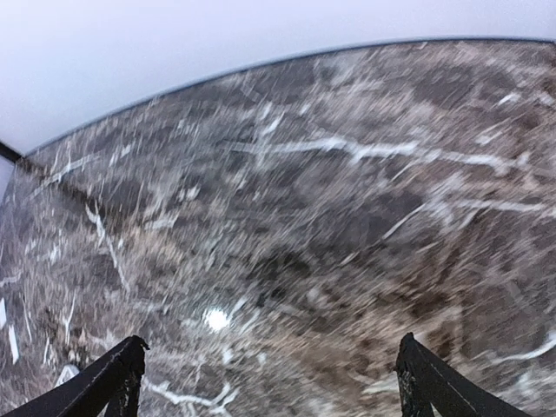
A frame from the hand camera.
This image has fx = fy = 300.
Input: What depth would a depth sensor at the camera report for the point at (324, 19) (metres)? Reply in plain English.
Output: The range from the camera to the point at (324, 19) is 0.301 meters.
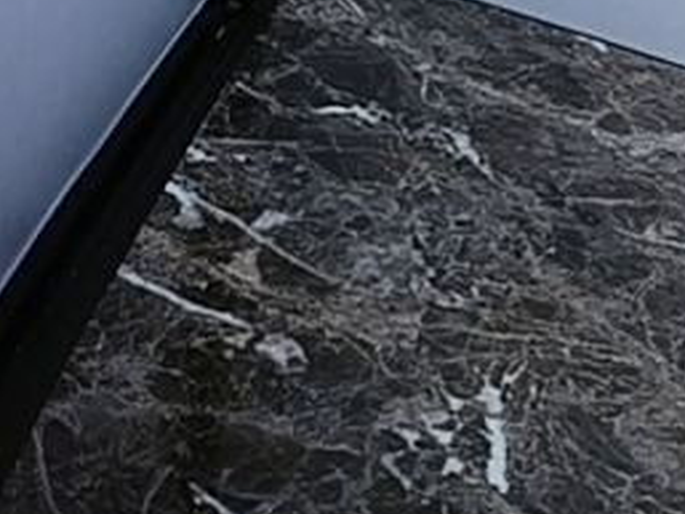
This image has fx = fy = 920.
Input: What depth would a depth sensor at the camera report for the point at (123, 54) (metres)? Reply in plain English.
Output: The range from the camera to the point at (123, 54) is 0.386 meters.
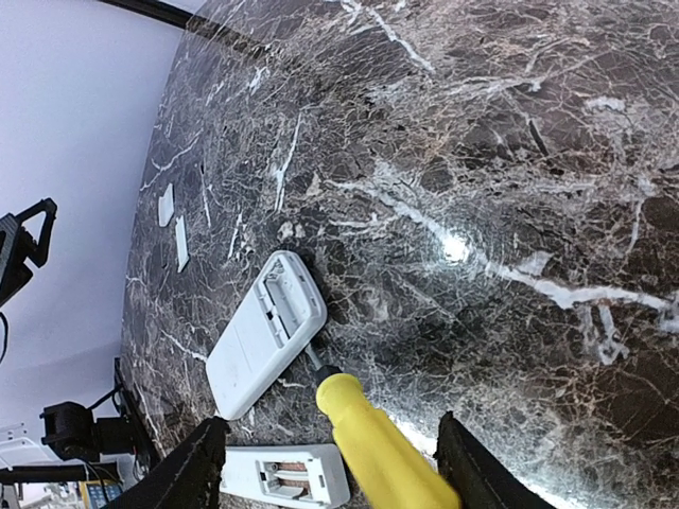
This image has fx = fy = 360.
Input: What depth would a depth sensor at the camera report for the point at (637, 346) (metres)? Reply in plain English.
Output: The range from the camera to the point at (637, 346) is 0.087 meters.
